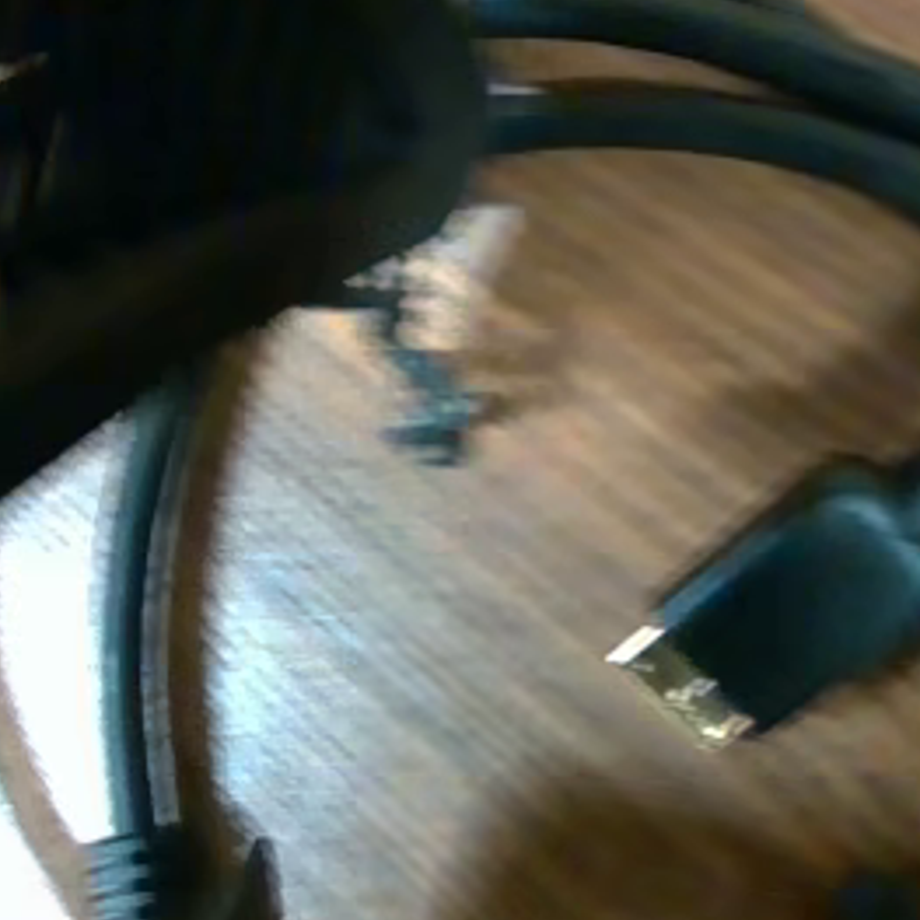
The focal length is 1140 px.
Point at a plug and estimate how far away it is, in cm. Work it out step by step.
Position in the image: (816, 599)
Edge pixels: (729, 546), (841, 680)
Apparent size = sqrt((841 - 729)^2 + (680 - 546)^2) = 175 px
True size: about 1.4 cm
Distance from the camera = focal length * true size / apparent size = 1140 * 1.4 / 175 = 9.1 cm
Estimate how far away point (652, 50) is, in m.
0.102
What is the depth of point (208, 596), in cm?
11.8
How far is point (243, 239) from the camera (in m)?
0.078
